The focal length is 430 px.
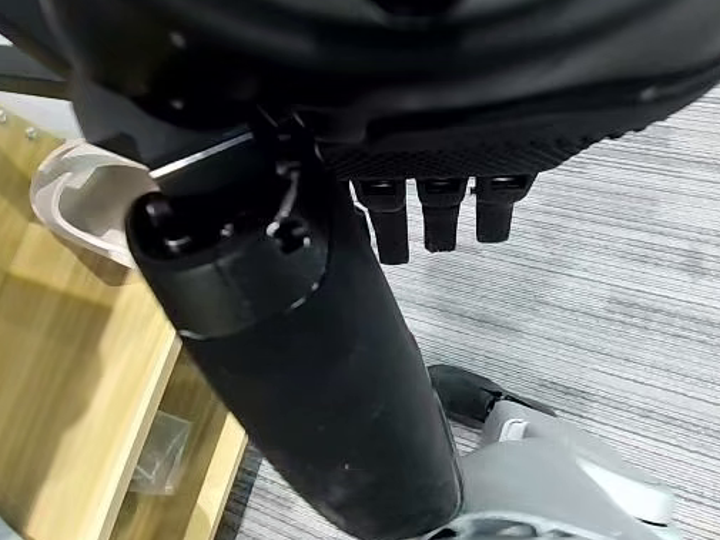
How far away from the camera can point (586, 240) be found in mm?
585

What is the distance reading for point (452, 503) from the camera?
10.1 cm

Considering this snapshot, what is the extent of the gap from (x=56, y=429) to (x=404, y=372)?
1.334 feet

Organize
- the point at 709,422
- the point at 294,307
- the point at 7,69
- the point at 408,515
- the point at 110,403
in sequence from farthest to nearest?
the point at 709,422
the point at 110,403
the point at 7,69
the point at 408,515
the point at 294,307

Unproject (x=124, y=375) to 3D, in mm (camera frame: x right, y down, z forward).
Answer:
(-191, 87, 368)

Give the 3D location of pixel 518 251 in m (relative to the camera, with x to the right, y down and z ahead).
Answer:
(0.228, -0.027, 0.606)

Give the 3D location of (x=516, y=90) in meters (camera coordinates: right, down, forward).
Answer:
(0.018, -0.021, 0.049)

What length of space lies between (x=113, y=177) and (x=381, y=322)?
349 millimetres

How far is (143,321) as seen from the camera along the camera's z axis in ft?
1.230

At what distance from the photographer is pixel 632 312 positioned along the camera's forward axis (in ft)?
1.798

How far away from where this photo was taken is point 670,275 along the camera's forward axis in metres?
0.547

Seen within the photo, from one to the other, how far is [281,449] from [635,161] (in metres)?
0.685

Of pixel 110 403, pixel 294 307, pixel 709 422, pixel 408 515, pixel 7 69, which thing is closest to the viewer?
pixel 294 307

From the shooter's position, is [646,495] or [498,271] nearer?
[646,495]

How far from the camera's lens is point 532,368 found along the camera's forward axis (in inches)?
22.17

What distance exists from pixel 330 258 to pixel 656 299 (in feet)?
2.050

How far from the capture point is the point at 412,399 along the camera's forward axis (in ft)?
0.274

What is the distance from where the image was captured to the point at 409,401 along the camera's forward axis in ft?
0.271

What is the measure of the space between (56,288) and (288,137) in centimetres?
43.4

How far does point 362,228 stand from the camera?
0.243 ft

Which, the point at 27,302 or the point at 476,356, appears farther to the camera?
the point at 476,356

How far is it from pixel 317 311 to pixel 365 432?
0.028 metres

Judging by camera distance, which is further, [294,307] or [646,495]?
[646,495]
